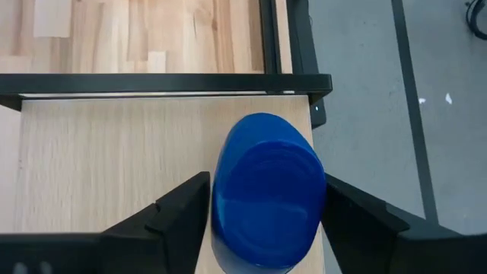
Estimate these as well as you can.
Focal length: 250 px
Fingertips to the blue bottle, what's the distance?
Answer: approx 24 mm
